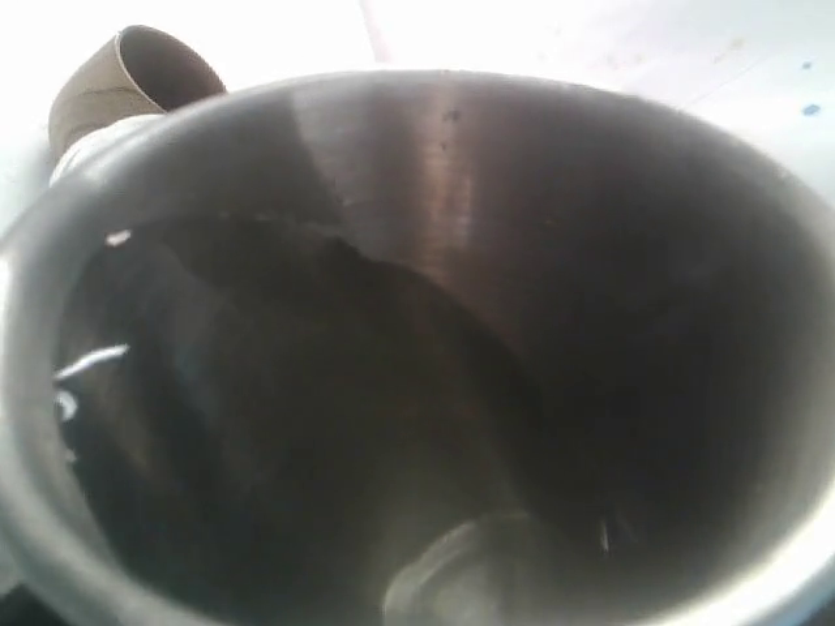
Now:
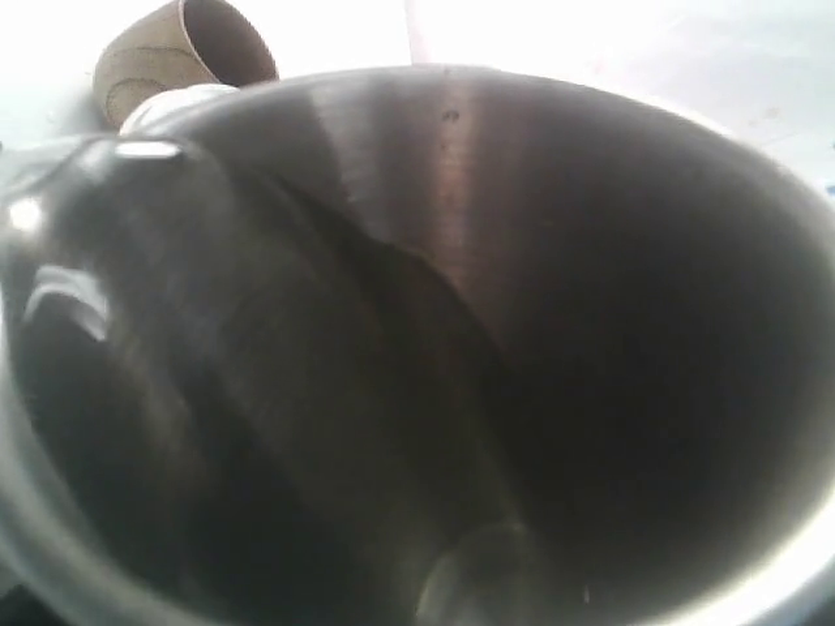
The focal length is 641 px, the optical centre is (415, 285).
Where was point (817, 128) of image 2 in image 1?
[783, 52]
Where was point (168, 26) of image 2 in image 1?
[108, 67]
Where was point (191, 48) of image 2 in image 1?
[133, 85]
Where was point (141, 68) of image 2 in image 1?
[89, 113]
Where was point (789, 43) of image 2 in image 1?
out of view
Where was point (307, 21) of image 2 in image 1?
[261, 38]
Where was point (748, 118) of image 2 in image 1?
[713, 54]
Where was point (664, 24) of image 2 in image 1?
out of view
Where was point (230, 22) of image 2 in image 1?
[171, 53]
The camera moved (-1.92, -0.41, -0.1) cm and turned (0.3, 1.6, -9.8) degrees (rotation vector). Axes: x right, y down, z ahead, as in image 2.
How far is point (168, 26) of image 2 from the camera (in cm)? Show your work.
In image 1: (108, 67)
Lens distortion: small
Without the rotation = (108, 67) rotated by (-0.3, -1.6, 9.8) degrees = (128, 17)
Parallax in x = 128 - 168 = -40 px
Pixels from centre = 128 - 415 = -287 px
Depth = (focal length * move right - pixels from centre * move ahead) / parallax = (641 * (-1.92) - (-287) * (-0.1)) / (-40) = (-1230.72 - 28.7) / (-40) = -1259.42 / (-40) = 31.5 cm
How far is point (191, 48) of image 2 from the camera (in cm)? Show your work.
In image 1: (133, 85)
Lens distortion: small
Without the rotation = (133, 85) rotated by (-0.3, -1.6, 9.8) degrees = (150, 39)
Parallax in x = 150 - 191 = -41 px
Pixels from centre = 150 - 415 = -265 px
Depth = (focal length * move right - pixels from centre * move ahead) / parallax = (641 * (-1.92) - (-265) * (-0.1)) / (-41) = (-1230.72 - 26.5) / (-41) = -1257.22 / (-41) = 30.7 cm
